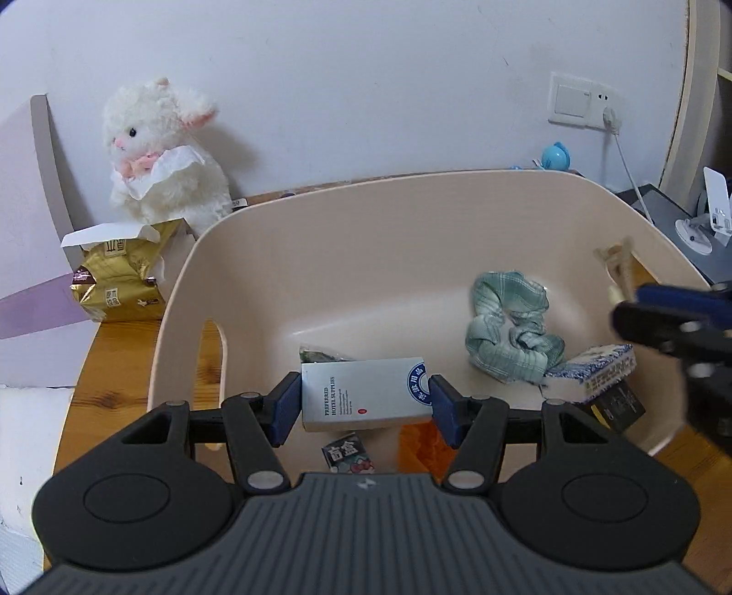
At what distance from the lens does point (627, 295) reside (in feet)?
0.653

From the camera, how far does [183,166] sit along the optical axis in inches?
11.96

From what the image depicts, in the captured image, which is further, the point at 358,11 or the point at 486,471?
the point at 358,11

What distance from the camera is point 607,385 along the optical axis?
0.574 feet

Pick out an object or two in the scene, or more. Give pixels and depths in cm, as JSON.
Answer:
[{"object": "beige bin", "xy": [411, 214], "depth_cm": 22.8}, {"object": "white box", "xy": [362, 394], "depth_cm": 14.0}, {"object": "small printed packet", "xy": [348, 453], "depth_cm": 17.7}]

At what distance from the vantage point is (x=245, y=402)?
0.097 m

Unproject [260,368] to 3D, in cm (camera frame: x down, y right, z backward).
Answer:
(5.0, -7.6, -23.3)

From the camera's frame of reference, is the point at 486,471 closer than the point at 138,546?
No

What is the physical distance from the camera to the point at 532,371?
0.206 meters

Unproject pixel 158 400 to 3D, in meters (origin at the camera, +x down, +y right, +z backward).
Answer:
(0.039, -0.079, -0.109)

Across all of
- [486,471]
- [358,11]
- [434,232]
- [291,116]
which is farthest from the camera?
[291,116]

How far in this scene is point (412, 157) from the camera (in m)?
0.466

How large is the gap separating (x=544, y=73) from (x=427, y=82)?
19.2 centimetres

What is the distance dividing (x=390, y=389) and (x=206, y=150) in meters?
0.383

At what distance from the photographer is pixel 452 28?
333 millimetres

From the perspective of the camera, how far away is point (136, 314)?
289 mm

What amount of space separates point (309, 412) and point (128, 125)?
357mm
